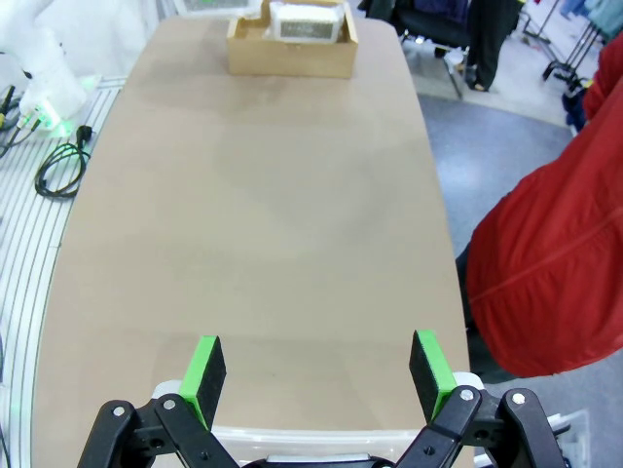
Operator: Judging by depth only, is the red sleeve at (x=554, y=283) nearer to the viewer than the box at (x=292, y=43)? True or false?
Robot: true
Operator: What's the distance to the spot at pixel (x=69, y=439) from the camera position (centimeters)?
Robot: 33.1cm
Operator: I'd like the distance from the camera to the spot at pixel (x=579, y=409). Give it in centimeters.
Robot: 126.2cm
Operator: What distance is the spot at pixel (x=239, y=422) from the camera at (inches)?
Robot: 14.8in
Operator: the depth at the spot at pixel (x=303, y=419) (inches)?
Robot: 15.1in
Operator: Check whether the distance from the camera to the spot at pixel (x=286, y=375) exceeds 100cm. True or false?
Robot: false
